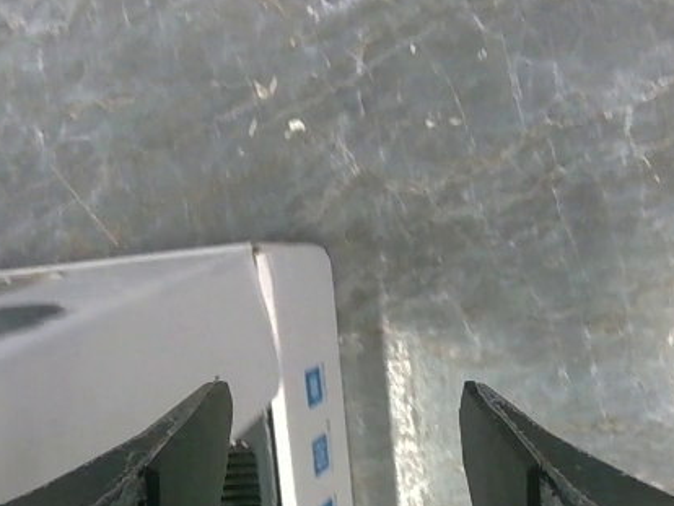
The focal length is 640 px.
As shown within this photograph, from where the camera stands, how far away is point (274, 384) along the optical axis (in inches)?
9.28

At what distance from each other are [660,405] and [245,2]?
0.257 meters

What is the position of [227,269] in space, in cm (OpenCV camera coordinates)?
(-3.9, 0.6, 22.8)

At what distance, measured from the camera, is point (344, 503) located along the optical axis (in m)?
0.286

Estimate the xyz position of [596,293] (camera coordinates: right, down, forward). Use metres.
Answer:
(0.105, 0.017, 0.253)

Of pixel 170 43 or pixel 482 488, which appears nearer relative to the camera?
pixel 482 488

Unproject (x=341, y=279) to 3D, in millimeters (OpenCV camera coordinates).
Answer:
(2, 13, 298)

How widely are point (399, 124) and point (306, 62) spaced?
5.4 cm

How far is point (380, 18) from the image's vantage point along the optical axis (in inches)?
11.28

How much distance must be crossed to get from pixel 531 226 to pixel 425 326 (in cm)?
6.3

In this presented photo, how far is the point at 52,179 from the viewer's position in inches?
14.41

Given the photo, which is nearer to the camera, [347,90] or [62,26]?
[347,90]

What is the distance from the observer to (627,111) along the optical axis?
247mm

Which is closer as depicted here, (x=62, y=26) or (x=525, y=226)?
(x=525, y=226)

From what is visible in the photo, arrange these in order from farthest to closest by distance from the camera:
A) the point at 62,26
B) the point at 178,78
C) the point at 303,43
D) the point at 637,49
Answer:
the point at 62,26 → the point at 178,78 → the point at 303,43 → the point at 637,49

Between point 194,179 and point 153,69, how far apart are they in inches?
2.40

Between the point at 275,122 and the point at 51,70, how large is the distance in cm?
14.5

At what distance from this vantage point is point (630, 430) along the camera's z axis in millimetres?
248

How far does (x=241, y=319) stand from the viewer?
0.227m

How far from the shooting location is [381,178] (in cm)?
28.8

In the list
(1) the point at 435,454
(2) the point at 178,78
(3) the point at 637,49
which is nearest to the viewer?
(3) the point at 637,49

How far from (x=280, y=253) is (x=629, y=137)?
0.468 ft

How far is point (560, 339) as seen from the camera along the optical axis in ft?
0.849
